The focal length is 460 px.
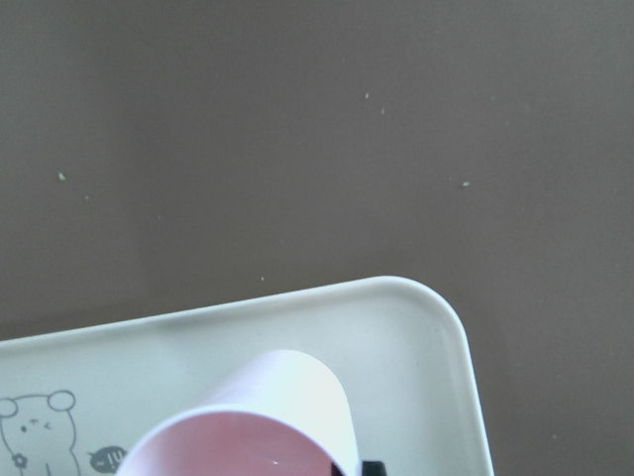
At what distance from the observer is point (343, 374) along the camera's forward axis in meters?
0.226

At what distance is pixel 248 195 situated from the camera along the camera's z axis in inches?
9.09

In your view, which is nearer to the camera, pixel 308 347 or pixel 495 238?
pixel 495 238

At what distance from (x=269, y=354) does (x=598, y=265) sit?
15.7cm

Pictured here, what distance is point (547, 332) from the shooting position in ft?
0.673

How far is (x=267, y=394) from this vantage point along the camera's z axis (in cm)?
20.8

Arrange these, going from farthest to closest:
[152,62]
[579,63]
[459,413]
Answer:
[152,62] > [459,413] > [579,63]

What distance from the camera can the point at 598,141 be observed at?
7.68 inches

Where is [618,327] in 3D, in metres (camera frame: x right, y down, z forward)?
(0.131, 0.040, 0.199)

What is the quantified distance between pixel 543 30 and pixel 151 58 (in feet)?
0.616

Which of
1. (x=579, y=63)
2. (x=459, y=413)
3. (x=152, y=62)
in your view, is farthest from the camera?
(x=152, y=62)

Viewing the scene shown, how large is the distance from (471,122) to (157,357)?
0.199 meters

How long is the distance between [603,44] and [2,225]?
0.321 metres

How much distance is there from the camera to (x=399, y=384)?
22.0 centimetres

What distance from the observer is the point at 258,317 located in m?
0.233

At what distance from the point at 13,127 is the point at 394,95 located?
213 millimetres

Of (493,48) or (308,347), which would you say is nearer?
(493,48)

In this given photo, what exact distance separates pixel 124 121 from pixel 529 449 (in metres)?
0.258

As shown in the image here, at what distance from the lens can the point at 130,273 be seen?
0.249 meters

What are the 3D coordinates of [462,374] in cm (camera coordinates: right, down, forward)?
(6.7, 6.4, 21.2)

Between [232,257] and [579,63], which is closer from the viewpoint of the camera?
[579,63]

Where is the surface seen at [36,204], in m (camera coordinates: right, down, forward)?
(-0.160, -0.018, 0.259)

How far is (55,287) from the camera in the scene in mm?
260
